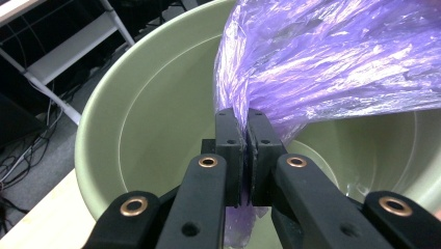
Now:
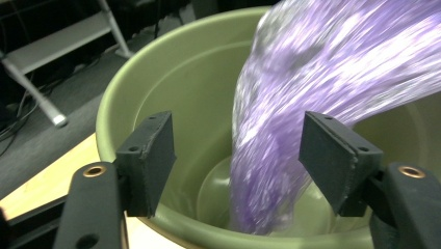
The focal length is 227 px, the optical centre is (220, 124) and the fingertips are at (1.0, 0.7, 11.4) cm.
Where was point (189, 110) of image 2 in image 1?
[183, 109]
